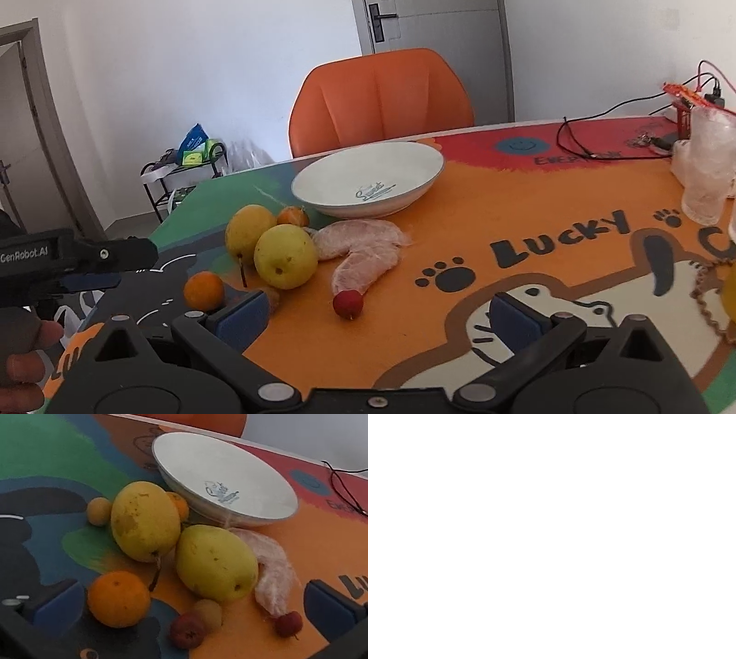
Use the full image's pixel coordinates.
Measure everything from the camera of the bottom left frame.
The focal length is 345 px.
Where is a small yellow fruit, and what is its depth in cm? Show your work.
Location: (99, 511)
Edges: (96, 526), (100, 497)
Size in pixels = √((100 − 96)² + (526 − 497)²) = 29 px
True size ≈ 2.7 cm
Distance from the camera = focal length × true size / size in pixels = 345 × 2.7 / 29 = 32.1 cm
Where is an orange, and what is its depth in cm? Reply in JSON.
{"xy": [119, 599], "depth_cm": 22.0}
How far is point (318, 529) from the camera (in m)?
0.495
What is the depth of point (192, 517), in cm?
39.5
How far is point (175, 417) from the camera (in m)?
0.872
